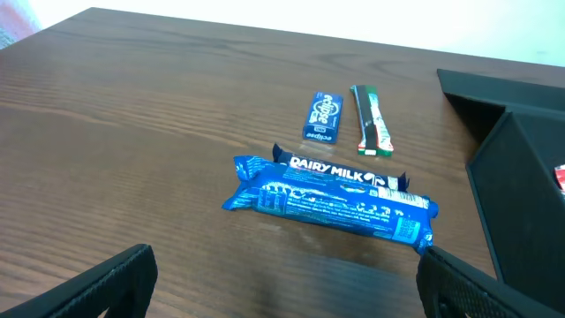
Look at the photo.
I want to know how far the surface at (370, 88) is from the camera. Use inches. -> The camera is 15.6 in from the surface at (370, 88).
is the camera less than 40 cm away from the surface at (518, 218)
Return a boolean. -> True
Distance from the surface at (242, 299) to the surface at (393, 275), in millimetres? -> About 123 mm.
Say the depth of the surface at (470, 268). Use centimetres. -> I'd say 7.6 cm.
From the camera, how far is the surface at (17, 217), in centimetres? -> It's roughly 25.6 cm from the lens.
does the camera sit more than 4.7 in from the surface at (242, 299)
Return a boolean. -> True
